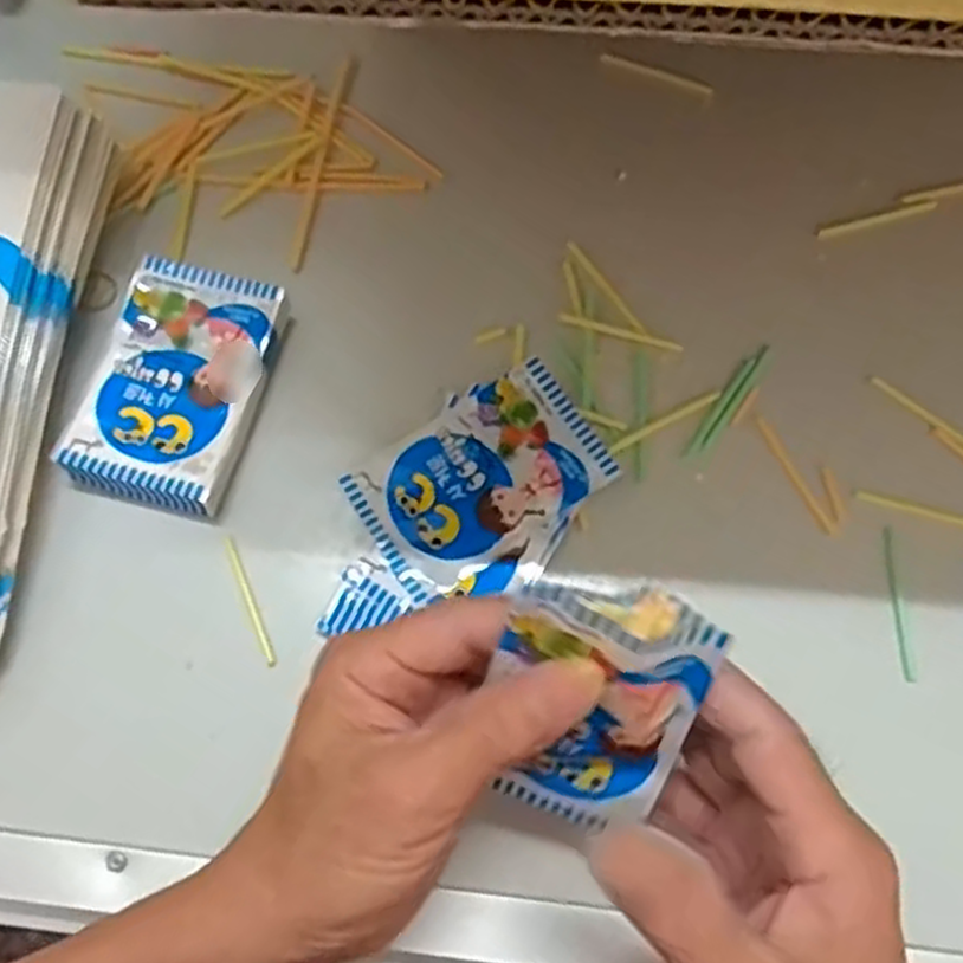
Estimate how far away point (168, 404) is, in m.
0.39
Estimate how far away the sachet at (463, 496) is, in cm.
38.8
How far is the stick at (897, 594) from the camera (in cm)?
37.7
